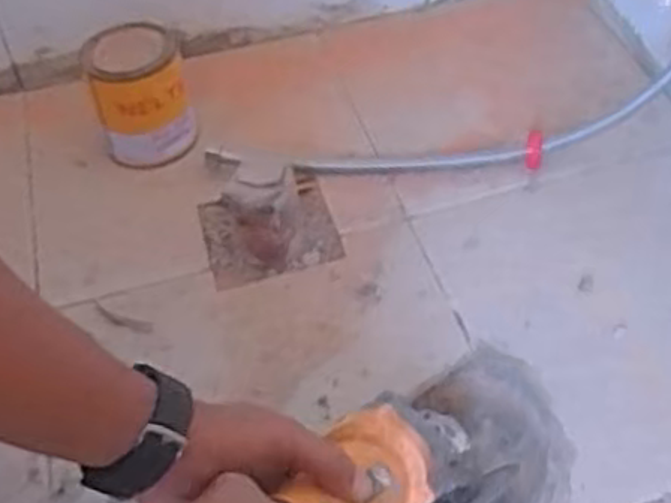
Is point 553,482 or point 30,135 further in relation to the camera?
point 30,135

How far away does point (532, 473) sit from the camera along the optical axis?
2.226 feet

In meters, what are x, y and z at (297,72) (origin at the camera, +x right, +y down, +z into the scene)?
(-0.037, -0.182, 0.963)

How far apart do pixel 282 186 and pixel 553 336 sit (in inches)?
9.23

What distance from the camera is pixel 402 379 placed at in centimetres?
67.8

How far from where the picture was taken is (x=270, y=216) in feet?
2.462

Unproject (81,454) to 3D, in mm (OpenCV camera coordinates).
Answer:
(-128, 102, 502)

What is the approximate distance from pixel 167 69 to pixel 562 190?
35.5 cm

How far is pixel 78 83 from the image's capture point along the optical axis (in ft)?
3.116

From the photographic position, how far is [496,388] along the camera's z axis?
683 mm

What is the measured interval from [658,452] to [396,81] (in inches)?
18.32

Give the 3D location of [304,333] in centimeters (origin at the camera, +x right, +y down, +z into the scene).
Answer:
(-2.1, 6.0, 71.3)

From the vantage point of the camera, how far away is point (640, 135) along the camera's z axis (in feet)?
2.730

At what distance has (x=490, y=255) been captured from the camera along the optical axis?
0.759 meters

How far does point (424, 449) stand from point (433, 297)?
17.4cm

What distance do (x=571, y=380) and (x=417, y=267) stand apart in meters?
0.156

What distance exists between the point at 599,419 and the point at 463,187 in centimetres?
25.6

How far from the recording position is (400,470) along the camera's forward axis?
575mm

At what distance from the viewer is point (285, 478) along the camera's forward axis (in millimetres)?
522
